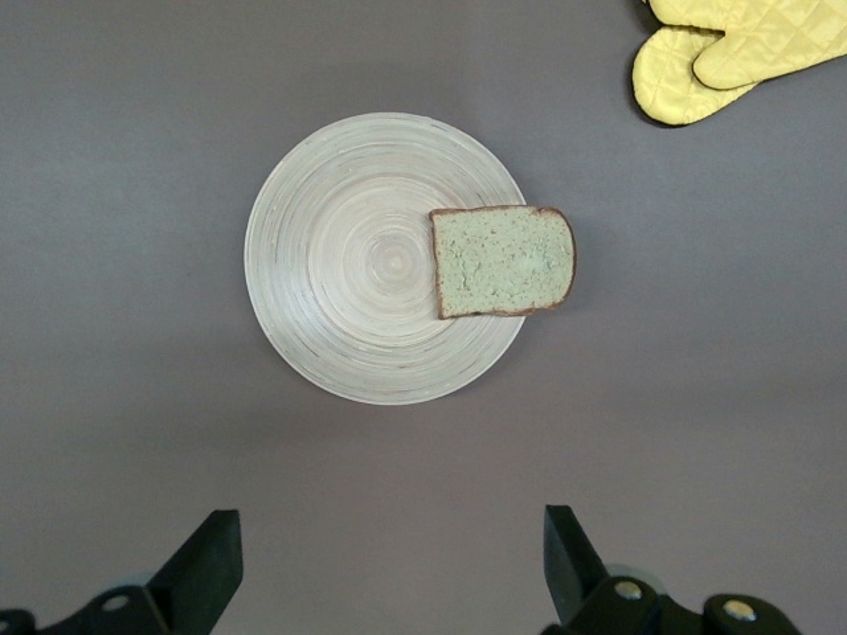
**Hey, could you tell me where the bread sits relative to the gripper camera? Give me x, y, z in centimetres, with the axes defined as x right, y down, z forward.**
(8.0, -6.6, 51.5)

